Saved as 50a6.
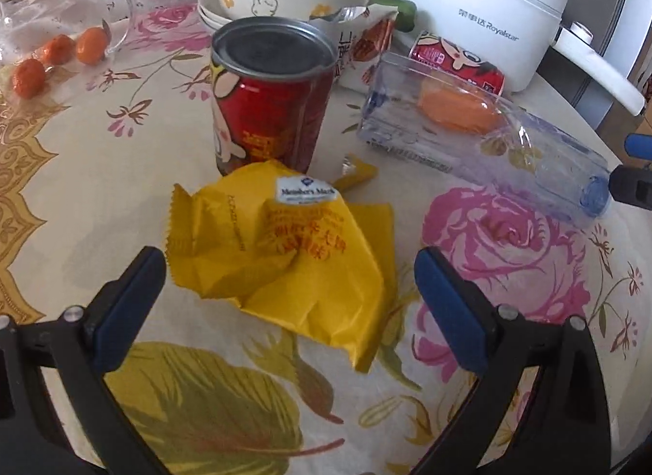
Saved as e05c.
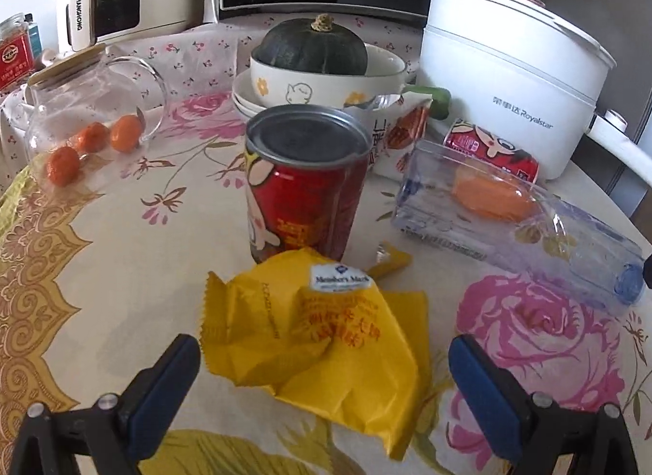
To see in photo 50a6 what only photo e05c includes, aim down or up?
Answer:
Up
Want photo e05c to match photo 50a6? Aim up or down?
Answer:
Down
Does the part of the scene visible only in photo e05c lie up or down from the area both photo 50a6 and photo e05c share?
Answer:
Up
